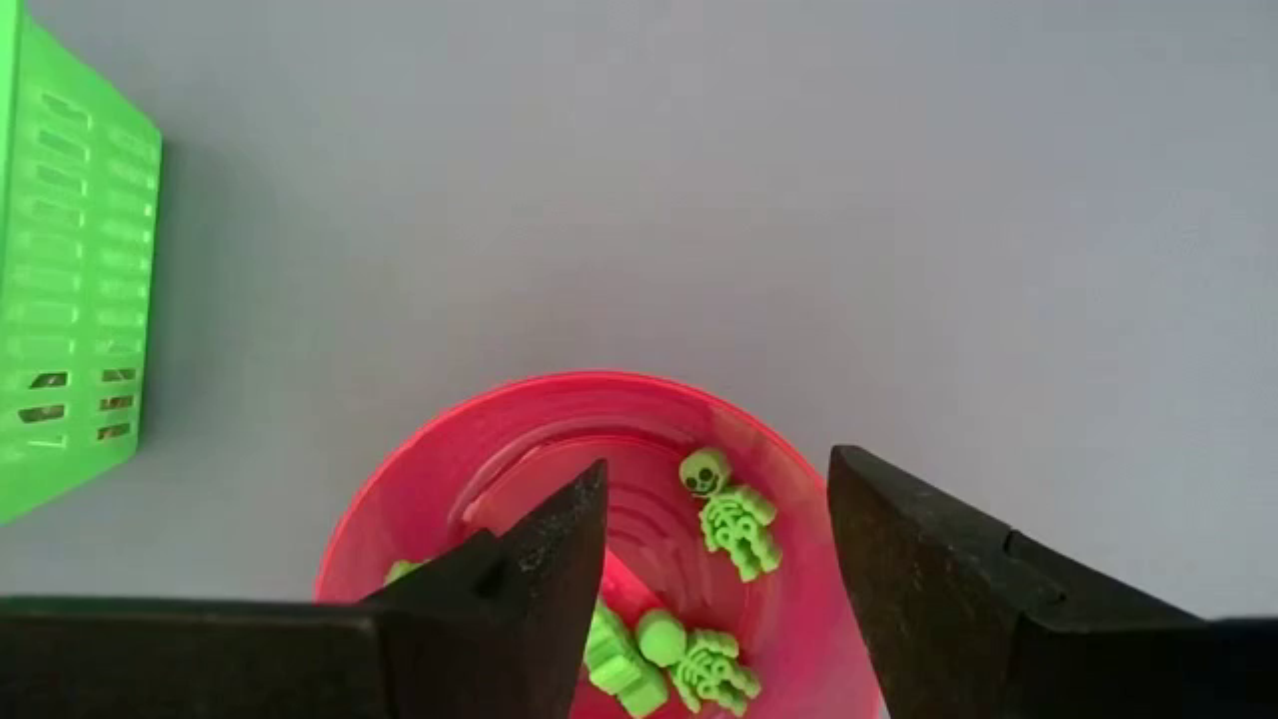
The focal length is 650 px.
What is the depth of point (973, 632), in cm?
6.5
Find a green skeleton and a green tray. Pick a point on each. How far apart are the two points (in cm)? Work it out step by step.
Green skeleton: pixel (739, 516), depth ≈ 15.7 cm
Green tray: pixel (82, 140), depth ≈ 13.7 cm
Offset across the image ≈ 16.6 cm
Depth offset = 15.7 − 13.7 = 2.0 cm
Straight-line distance = √(offset across the image² + depth offset²) = √(16.6² + 2.0²) = 16.7 cm
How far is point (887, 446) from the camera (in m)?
0.180
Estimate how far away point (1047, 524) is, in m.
0.182
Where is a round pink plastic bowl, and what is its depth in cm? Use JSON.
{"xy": [512, 442], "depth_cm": 16.6}
